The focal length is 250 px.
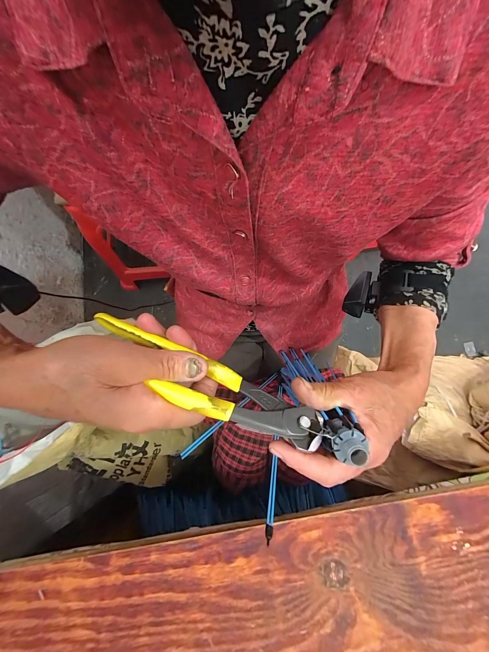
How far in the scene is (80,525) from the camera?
2.531ft

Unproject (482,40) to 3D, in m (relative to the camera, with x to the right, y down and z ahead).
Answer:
(0.123, -0.147, 0.129)

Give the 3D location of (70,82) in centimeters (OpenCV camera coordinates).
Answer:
(-9.9, -13.8, 14.1)

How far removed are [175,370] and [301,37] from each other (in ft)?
0.63

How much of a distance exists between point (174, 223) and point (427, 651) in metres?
0.51

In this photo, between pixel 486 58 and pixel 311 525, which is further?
pixel 311 525

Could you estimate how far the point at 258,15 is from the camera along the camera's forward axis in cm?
10.9

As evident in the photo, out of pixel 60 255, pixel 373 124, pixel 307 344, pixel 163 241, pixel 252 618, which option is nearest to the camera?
pixel 373 124

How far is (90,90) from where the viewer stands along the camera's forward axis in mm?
144

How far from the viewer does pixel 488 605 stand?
0.27 m

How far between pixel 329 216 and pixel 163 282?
3.638 ft

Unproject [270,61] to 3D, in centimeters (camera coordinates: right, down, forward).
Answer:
(1.3, -13.0, 12.2)

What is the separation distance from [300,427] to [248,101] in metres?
0.21

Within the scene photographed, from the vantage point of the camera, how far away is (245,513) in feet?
2.62

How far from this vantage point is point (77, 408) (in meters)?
0.15

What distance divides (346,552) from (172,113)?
1.385 ft

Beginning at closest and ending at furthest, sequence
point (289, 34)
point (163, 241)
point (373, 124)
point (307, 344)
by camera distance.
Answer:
point (289, 34), point (373, 124), point (163, 241), point (307, 344)

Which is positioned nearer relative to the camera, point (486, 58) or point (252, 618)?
point (486, 58)

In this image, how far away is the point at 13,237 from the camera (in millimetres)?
857

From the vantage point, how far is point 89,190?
19.2cm

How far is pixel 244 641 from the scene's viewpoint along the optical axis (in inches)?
10.54

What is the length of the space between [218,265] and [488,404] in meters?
0.81

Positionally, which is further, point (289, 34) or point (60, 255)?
point (60, 255)
